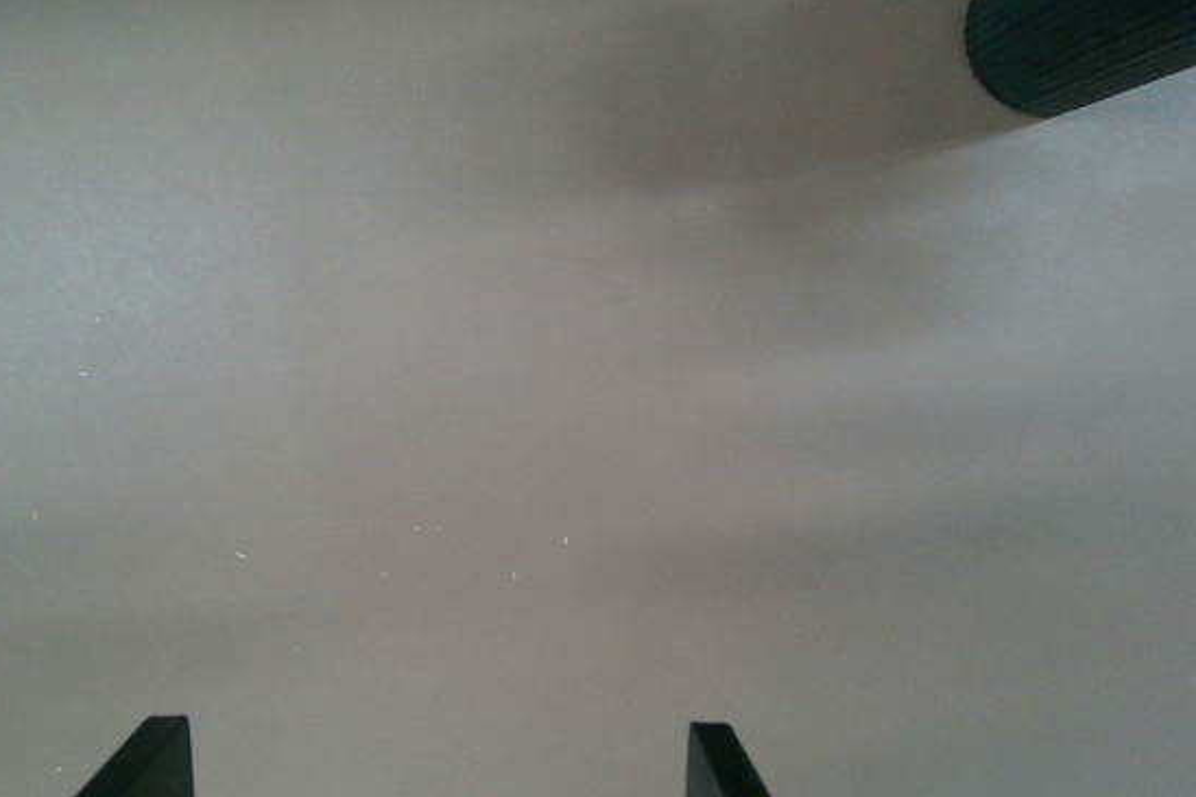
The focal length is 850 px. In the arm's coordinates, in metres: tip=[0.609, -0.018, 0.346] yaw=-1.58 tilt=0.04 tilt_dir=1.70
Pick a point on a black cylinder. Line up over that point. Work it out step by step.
Black cylinder: pixel (1081, 16)
Going straight down, the gripper lands at: (501, 465)
Gap right in the image ~ 0.262 m
Gap up in the image ~ 0.214 m
Image right, in the arm's axes = (cos(yaw), sin(yaw)) = (cos(-1.58), sin(-1.58)) = (-0.009, -1.000)
Image up, in the arm's axes = (-sin(yaw), cos(yaw)) = (1.000, -0.009)
Move = gap right * image right + gap up * image up = 0.262 * (-0.009, -1.000) + 0.214 * (1.000, -0.009) = (0.212, -0.264) m
Target = tip + move = (0.609, -0.018) + (0.212, -0.264) = (0.821, -0.282) m
Length of the move = sqrt(0.212**2 + (-0.264)**2) = 0.339 m
Lined up before moving (within 0.02 m)? 0.339 >= 0.02, so no
